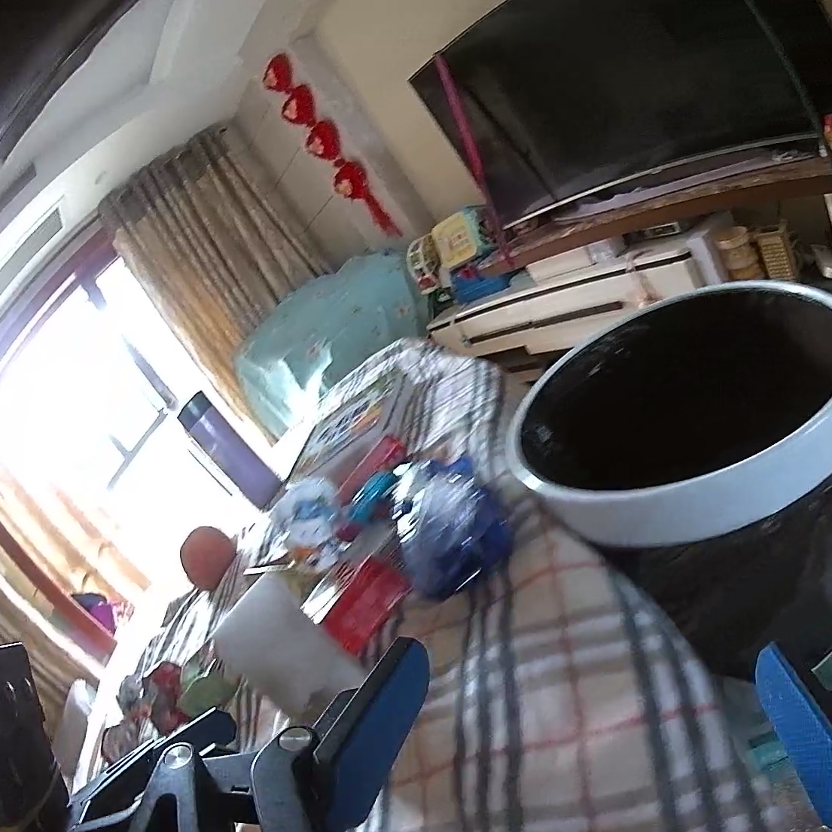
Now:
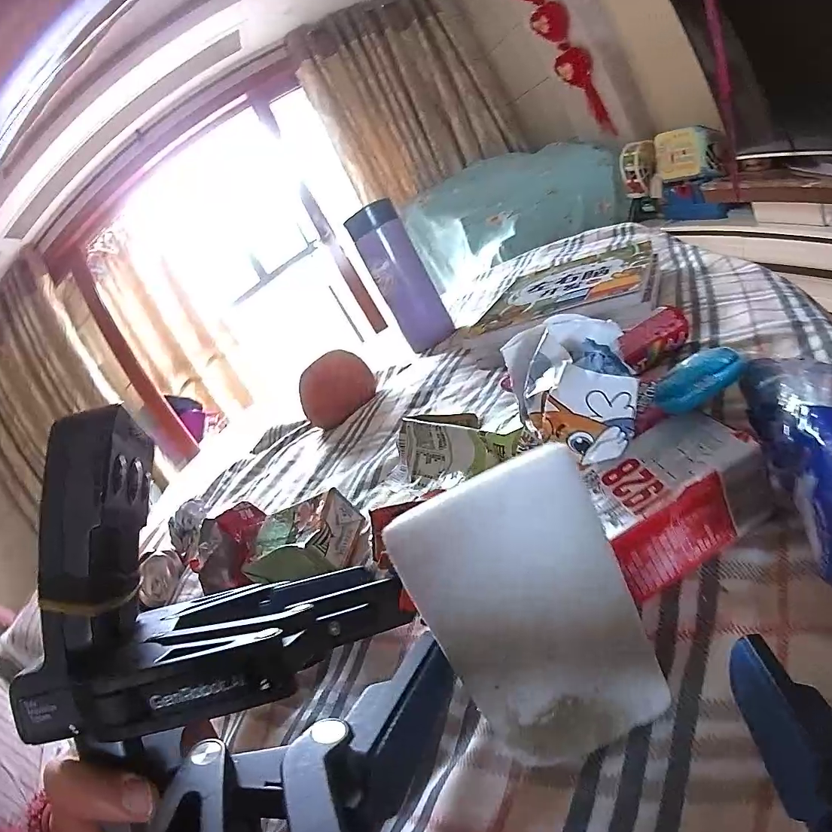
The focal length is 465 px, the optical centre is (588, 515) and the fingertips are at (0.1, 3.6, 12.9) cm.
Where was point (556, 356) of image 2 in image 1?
[286, 520]
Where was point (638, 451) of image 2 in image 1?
[349, 553]
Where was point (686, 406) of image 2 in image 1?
[363, 519]
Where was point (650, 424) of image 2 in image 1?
[354, 534]
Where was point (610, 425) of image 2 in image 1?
[323, 546]
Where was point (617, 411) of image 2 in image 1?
[321, 537]
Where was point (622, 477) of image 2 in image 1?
[342, 572]
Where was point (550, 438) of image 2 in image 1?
[299, 562]
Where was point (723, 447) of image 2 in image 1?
[381, 537]
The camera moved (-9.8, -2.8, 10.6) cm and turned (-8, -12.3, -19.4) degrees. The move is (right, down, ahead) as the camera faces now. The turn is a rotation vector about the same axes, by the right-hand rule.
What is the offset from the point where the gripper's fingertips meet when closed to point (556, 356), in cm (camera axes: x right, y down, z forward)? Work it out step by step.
In image 1: (286, 520)
Lens distortion: too large to triangulate
Depth by eye ~ 15.6 cm
Right of the camera ~ -1.1 cm
Down from the camera ~ -5.6 cm
From the fingertips = (right, down, depth) - fingertips = (-1.1, -5.6, 15.6) - (0.1, 3.6, 12.9) = (-1.2, -9.2, 2.7) cm
Between the fingers? no
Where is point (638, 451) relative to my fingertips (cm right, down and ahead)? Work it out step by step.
In image 1: (349, 553)
Lens distortion: too large to triangulate
Depth by eye ~ 16.2 cm
Right of the camera = (x - centre x) * depth / focal length = (638 - 588) * 16.2 / 465 = 1.7 cm
Down from the camera = (y - centre y) * depth / focal length = (451 - 515) * 16.2 / 465 = -2.2 cm
From the fingertips = (right, down, depth) - fingertips = (1.7, -2.2, 16.2) - (0.1, 3.6, 12.9) = (1.6, -5.8, 3.3) cm
Between the fingers? no
